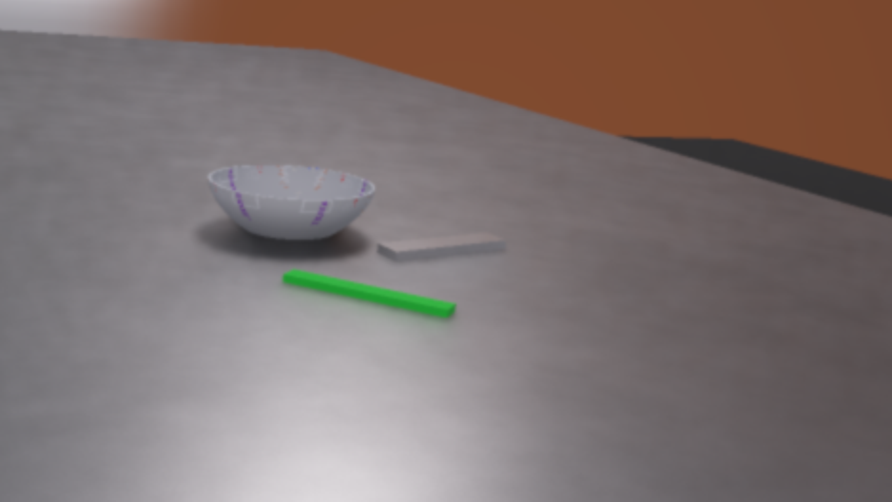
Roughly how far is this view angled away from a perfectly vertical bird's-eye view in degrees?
about 75°
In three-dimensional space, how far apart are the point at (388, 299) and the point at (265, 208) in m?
about 0.102 m
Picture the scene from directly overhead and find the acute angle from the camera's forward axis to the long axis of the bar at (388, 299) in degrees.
about 70°
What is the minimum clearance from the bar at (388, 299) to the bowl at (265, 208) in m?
about 0.050 m
